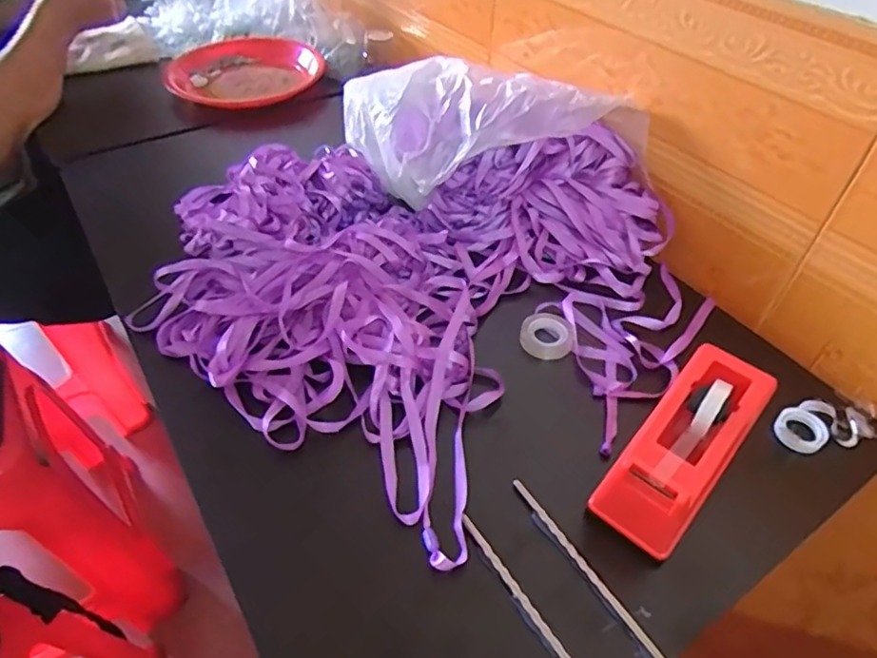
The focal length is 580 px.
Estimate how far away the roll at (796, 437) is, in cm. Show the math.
Endpoints: (777, 415), (824, 446)
Real size ≈ 4.5 cm
Size in pixels = √((824 - 777)² + (446 - 415)²) = 56 px
Depth = focal length · real size / size in pixels = 580 · 4.5 / 56 = 46.6 cm
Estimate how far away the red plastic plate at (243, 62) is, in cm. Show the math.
Endpoints: (162, 73), (324, 73)
Real size ≈ 25.7 cm
Size in pixels = 324 - 162 = 162 px
Depth = focal length · real size / size in pixels = 580 · 25.7 / 162 = 92.0 cm
